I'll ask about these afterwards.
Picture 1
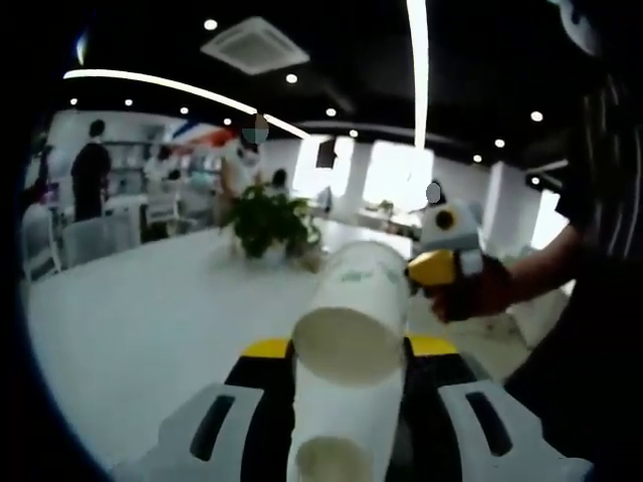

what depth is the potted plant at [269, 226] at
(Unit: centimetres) 72.4
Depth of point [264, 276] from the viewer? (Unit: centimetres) 72.3
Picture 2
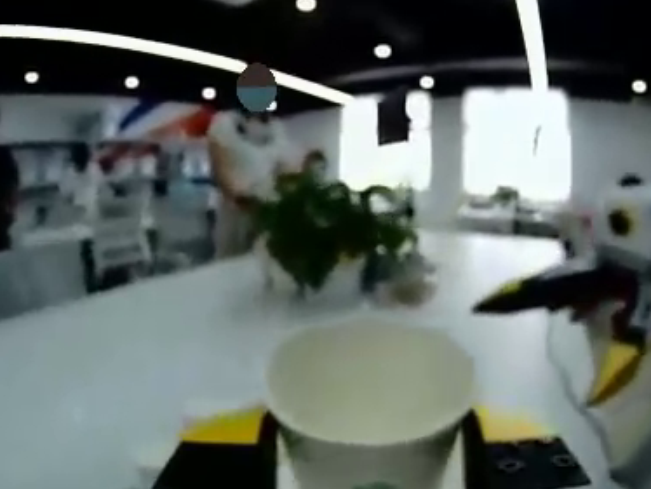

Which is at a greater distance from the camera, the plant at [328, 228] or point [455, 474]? plant at [328, 228]
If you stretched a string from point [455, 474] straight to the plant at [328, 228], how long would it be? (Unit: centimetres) 54.8
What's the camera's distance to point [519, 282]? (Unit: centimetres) 30.0
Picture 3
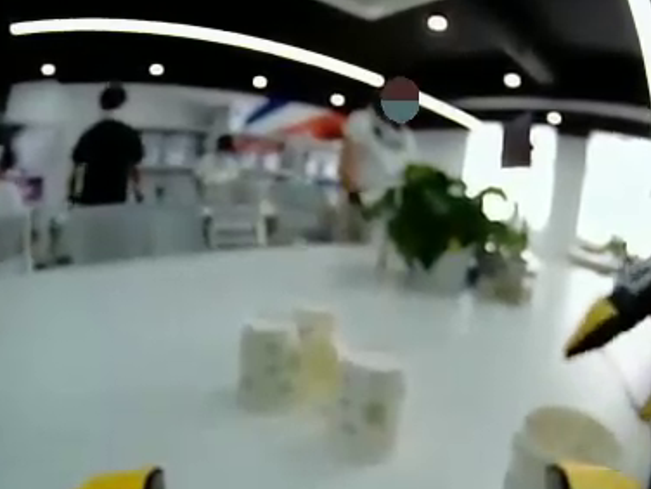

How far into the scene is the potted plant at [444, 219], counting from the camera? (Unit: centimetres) 80.1
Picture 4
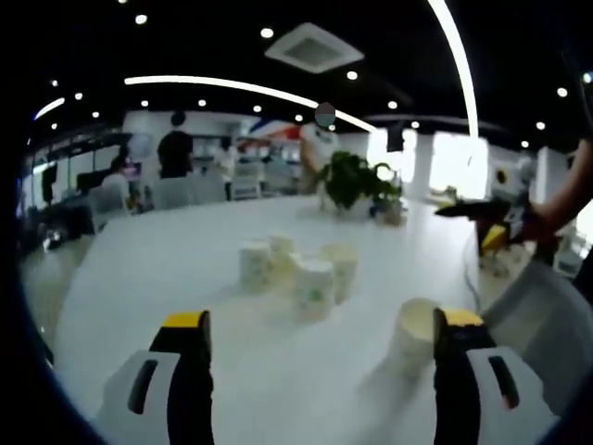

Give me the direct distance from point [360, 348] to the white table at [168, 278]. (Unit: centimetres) 37.0
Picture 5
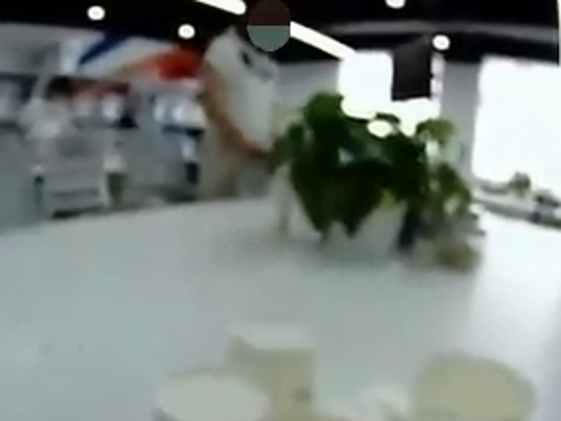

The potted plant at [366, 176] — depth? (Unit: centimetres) 71.3
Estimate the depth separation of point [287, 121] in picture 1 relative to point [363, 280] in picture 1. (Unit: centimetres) 454.2
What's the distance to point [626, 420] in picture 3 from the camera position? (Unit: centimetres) 30.2
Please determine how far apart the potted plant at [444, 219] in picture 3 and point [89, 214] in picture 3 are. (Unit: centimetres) 97.4
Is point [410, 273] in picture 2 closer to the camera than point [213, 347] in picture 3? nope
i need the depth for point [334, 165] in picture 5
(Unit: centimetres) 72.9
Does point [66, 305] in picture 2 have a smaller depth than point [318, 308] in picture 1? nope
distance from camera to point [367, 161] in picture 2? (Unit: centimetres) 587.4
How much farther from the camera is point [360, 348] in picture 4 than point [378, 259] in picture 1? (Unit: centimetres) 7.8
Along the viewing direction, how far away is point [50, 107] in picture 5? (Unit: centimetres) 419.8
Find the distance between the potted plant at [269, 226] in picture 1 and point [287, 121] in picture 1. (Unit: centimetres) 518.0
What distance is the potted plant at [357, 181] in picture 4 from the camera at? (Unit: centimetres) 78.1
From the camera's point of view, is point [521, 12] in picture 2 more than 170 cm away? yep
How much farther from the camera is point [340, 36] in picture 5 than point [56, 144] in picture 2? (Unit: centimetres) 172.0
